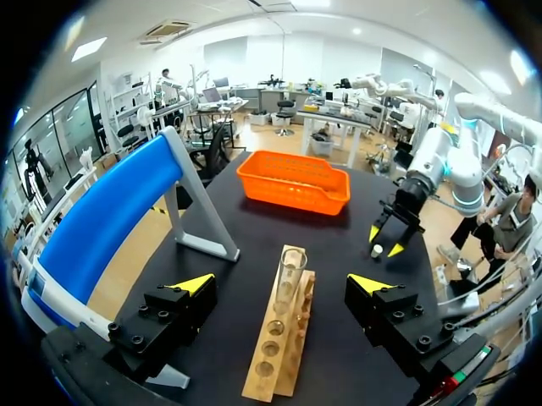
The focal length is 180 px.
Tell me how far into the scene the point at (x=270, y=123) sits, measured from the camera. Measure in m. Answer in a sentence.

The depth is 3.49 metres.

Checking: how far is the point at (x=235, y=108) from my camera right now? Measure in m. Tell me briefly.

Looks like 1.64 metres.

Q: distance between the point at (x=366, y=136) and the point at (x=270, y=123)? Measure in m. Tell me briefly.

Best guess: 2.14 metres.

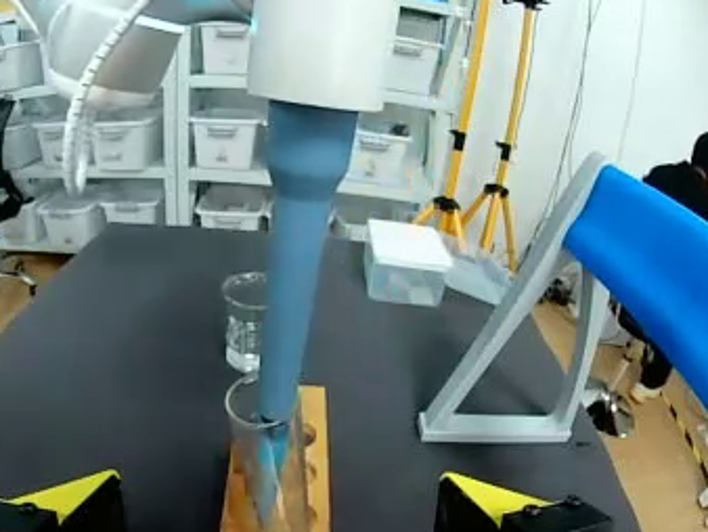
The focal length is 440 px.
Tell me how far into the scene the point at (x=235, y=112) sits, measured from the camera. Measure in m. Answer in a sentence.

The depth is 1.96 metres.

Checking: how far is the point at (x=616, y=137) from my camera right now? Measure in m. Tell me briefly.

Looks like 2.30 metres.

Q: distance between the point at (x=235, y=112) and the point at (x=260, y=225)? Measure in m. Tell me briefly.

Best guess: 0.56 metres.

